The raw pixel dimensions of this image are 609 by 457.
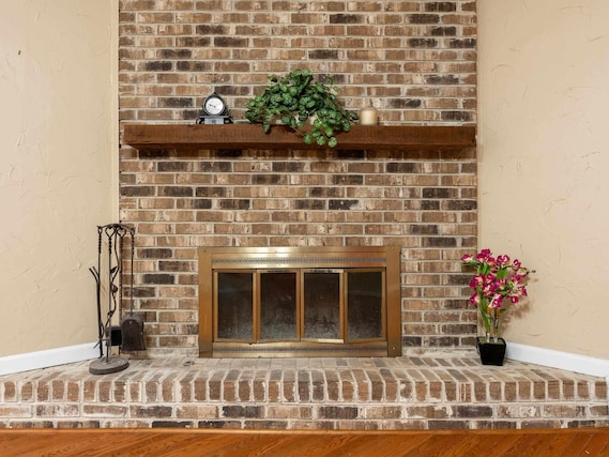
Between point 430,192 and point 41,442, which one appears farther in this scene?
point 430,192

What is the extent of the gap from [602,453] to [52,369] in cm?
253

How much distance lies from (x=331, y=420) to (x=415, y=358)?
0.65 metres

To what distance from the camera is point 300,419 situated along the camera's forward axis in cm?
183

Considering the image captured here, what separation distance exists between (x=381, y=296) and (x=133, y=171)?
5.26ft

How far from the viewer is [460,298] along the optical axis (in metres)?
2.25

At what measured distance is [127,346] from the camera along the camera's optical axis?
79.9 inches

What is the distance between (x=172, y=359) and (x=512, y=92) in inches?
94.0

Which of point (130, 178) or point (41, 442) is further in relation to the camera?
point (130, 178)

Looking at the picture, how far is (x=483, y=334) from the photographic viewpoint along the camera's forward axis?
2.25 metres

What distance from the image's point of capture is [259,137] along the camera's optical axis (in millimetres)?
2074

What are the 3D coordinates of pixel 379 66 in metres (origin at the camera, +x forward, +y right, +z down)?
(2.27, 0.44, -0.94)

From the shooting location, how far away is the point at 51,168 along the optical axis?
2.04m

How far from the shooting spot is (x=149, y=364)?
2.07m

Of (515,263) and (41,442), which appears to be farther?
(515,263)

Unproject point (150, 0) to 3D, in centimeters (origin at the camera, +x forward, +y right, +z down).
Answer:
(223, -89, -131)

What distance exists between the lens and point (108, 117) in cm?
223

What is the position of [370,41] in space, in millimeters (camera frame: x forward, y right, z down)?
(2272, 386, -1089)

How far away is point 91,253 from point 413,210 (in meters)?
1.84

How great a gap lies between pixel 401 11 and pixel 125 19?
1.59 m

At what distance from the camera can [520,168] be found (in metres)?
2.13
